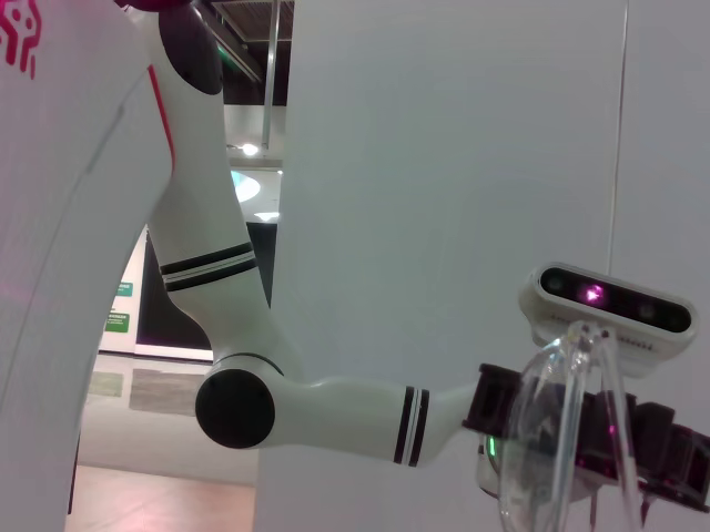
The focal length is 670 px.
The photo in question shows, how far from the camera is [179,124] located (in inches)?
16.64

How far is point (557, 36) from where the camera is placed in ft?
2.719

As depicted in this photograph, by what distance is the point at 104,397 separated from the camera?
4888mm

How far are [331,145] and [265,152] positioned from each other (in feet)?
12.599

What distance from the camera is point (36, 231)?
0.286 m

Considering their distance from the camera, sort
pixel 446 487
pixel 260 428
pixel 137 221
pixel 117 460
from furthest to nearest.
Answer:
pixel 117 460 > pixel 446 487 > pixel 260 428 > pixel 137 221

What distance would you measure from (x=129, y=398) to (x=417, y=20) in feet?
14.901

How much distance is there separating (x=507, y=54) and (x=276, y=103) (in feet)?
13.738

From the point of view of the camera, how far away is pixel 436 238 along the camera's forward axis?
2.703 feet

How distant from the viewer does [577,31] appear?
2.712 ft

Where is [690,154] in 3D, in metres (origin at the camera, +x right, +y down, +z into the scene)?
(0.387, -0.134, 0.801)

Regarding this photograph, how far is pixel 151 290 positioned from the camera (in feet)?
17.066

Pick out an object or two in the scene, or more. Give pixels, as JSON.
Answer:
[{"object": "glasses", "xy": [555, 444]}]

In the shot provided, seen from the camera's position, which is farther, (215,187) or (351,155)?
(351,155)

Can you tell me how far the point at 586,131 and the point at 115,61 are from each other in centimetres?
62.2

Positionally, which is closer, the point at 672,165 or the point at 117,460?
the point at 672,165

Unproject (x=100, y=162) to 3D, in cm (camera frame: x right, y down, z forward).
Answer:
(-12.8, -5.2, 33.2)

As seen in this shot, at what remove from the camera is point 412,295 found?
0.822m
